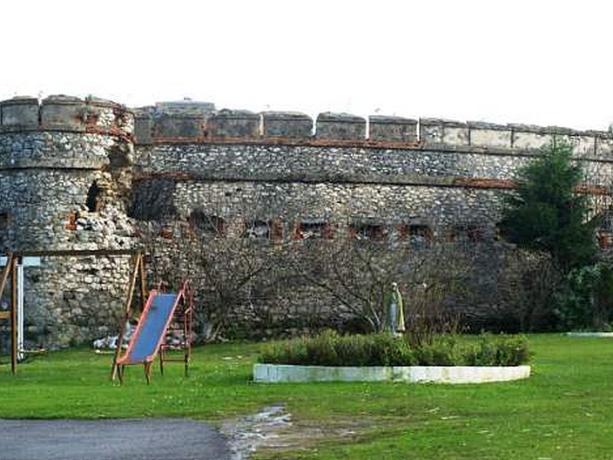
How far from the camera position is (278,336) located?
31631 mm

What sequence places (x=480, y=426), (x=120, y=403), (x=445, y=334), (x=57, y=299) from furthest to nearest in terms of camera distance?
(x=57, y=299)
(x=445, y=334)
(x=120, y=403)
(x=480, y=426)

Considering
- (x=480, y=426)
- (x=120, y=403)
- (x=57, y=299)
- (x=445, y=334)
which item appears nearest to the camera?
(x=480, y=426)

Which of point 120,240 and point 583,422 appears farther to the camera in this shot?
point 120,240

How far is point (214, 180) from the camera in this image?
31.9m

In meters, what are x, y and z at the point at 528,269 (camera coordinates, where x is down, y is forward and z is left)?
(1.02, 33.37, -5.68)

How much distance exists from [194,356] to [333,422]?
13.4m

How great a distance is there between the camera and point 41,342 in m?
29.1

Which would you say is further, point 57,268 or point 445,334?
point 57,268

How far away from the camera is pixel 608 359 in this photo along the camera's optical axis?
22.3 meters

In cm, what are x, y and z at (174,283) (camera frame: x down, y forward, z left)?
(130, 3163, 321)

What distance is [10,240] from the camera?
29.7 meters

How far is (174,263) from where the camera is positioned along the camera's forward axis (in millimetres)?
31529

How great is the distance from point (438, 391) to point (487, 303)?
1659cm

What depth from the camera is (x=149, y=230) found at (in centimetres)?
3135

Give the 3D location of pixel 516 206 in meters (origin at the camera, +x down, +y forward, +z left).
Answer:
(-0.59, 33.11, -5.35)

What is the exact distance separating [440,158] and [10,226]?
11.0 m

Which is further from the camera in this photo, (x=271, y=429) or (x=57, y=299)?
(x=57, y=299)

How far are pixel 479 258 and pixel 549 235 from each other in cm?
202

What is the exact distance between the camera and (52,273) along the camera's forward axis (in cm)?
2935

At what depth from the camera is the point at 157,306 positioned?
22.4m

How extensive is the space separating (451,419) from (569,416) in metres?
1.26

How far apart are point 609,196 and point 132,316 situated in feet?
44.5
